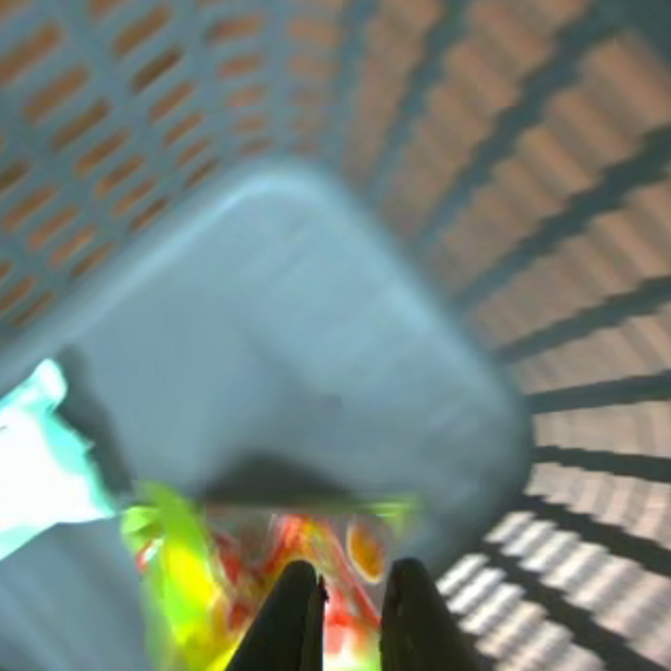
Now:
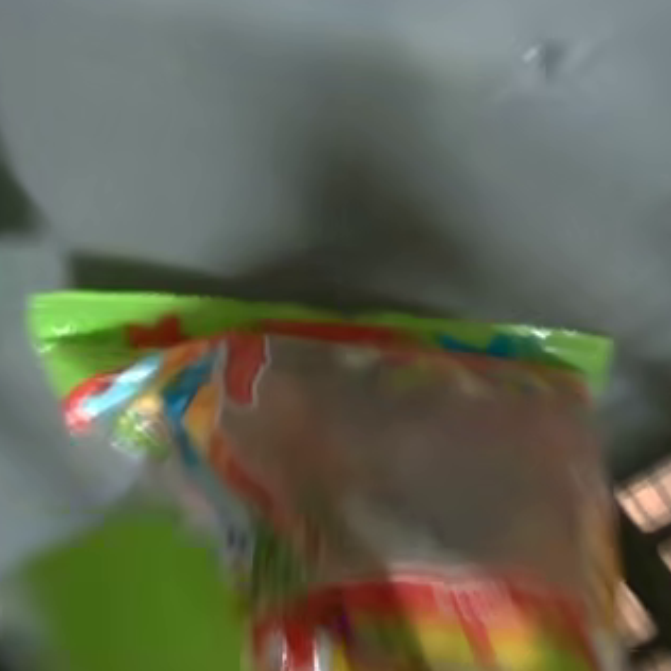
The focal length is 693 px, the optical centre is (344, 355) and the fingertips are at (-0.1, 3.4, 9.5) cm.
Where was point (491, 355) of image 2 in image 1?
[352, 510]
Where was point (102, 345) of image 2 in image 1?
[150, 530]
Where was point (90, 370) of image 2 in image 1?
[145, 541]
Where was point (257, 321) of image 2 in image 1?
[233, 505]
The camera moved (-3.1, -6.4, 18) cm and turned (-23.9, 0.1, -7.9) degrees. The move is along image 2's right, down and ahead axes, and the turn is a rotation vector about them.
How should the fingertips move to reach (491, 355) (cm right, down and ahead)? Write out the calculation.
Same point in image 1: (352, 510)
Lens distortion: small
Corrected for the turn = (352, 510) rotated by (23.9, -0.1, 7.9) degrees = (350, 217)
Parallax in x = 350 - 491 = -141 px
Pixels from centre = 350 - 344 = 6 px
Depth = (focal length * move right - pixels from centre * move ahead) / parallax = (693 * (-3.1) - 6 * 18) / (-141) = (-2148.3 - 108) / (-141) = -2256.3 / (-141) = 16.0 cm
Right of the camera = (x - centre x) * depth / focal length = (491 - 344) * 16.0 / 693 = 3.4 cm
Down from the camera = (y - centre y) * depth / focal length = (355 - 355) * 16.0 / 693 = 0.0 cm
From the fingertips = (right, down, depth) - fingertips = (3.4, 0.0, 16.0) - (-0.1, 3.4, 9.5) = (3.5, -3.4, 6.5) cm
Between the fingers? no
